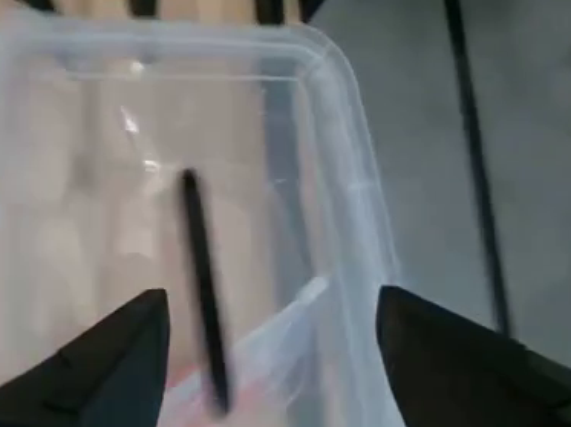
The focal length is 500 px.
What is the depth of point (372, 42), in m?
1.451
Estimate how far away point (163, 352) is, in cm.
10.8
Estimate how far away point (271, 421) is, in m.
0.352
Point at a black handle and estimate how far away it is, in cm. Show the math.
Location: (201, 290)
Endpoints: (186, 169), (224, 413)
Span in pixels = √((224 - 186)² + (413 - 169)²) = 247 px
Real span ≈ 17.8 cm
Distance from the camera = focal length × real span / span in pixels = 500 × 17.8 / 247 = 36.0 cm
